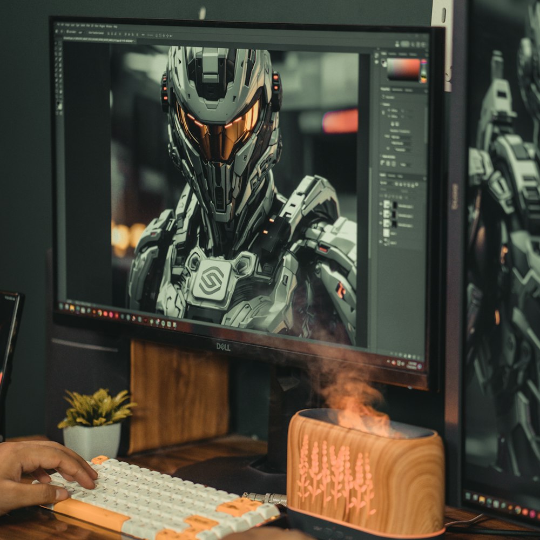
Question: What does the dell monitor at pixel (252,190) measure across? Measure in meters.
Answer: 0.5

